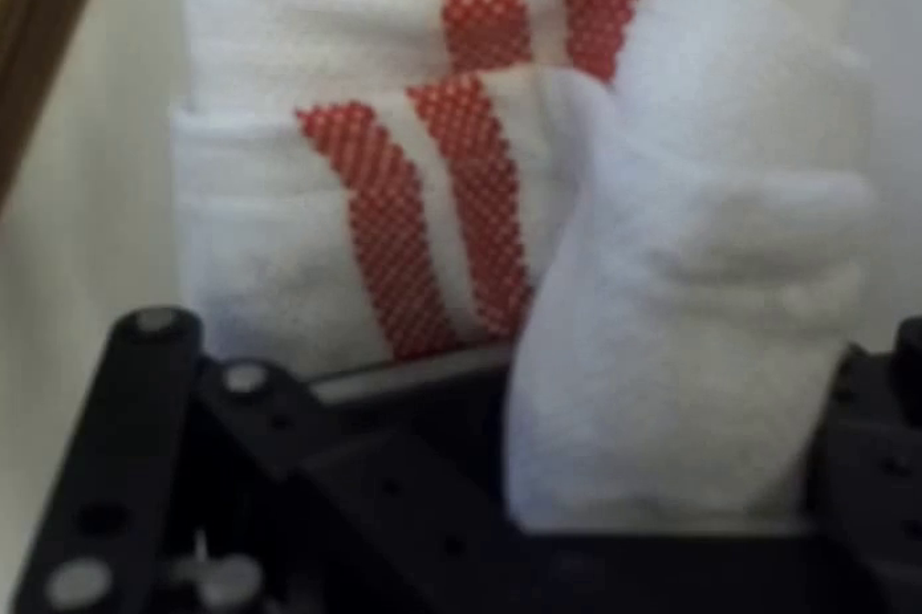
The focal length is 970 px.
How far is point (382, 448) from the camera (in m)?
0.099
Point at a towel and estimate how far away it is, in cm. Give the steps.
Pixel: (523, 109)
Edges: (177, 177), (870, 185)
Size in the image = √((870 − 177)² + (185 − 177)²) = 693 px
Physical size ≈ 8.5 cm
Depth = focal length × physical size ÷ size in the image = 970 × 8.5 ÷ 693 = 11.9 cm
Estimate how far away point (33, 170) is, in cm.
17.5
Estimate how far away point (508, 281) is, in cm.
13.6
